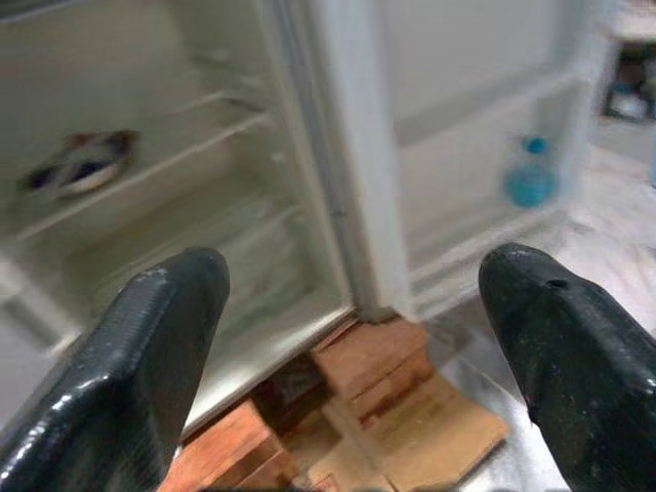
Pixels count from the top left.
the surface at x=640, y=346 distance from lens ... 60 mm
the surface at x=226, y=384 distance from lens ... 796 mm
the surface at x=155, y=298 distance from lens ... 69 mm
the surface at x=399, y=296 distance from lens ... 735 mm
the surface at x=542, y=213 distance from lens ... 733 mm
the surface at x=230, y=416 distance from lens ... 786 mm
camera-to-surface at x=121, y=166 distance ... 590 mm
